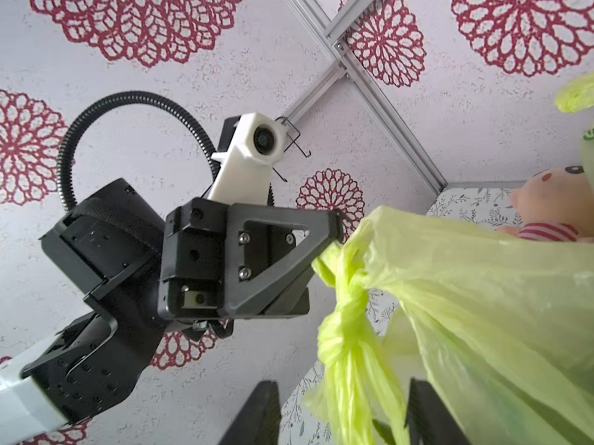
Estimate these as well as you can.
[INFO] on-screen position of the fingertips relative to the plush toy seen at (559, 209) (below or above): below
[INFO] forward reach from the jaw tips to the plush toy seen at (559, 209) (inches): 12.1
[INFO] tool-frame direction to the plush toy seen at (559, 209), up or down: down
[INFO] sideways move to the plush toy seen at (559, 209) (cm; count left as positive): -26.4
